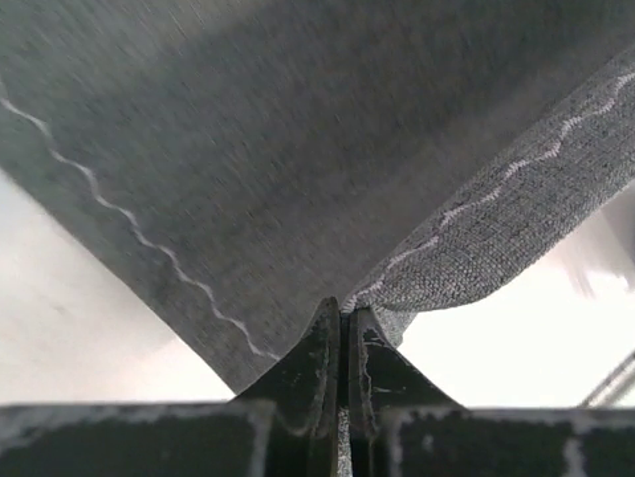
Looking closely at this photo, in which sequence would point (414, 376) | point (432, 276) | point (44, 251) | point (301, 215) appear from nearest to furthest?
point (414, 376)
point (432, 276)
point (44, 251)
point (301, 215)

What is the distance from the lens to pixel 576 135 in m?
0.14

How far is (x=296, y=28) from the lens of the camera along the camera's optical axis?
0.23 meters

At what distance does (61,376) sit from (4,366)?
0.071ft

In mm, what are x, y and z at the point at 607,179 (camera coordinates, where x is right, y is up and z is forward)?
(79, 16, 134)

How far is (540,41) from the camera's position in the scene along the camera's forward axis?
10.32 inches

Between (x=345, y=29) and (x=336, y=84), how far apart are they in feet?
0.08

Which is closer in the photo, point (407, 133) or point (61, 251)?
point (61, 251)

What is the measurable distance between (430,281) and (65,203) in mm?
155

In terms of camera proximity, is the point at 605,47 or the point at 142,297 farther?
the point at 605,47

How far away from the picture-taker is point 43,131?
0.21m

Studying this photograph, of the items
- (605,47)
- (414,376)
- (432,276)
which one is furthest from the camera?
(605,47)

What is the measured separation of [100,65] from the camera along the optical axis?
207 millimetres

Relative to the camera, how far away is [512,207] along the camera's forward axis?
0.14 m

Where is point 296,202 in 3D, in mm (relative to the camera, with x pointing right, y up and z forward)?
(-9, 17, 240)

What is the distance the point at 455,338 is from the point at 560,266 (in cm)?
8.1

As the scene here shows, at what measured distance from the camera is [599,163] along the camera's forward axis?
0.445 feet

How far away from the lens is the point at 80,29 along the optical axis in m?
0.20

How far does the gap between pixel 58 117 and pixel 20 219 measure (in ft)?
0.14

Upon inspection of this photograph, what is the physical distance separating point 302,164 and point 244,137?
2.9cm

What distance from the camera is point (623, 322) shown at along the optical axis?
1.098 feet

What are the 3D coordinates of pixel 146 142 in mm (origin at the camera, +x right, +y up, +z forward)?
(-70, 39, 217)
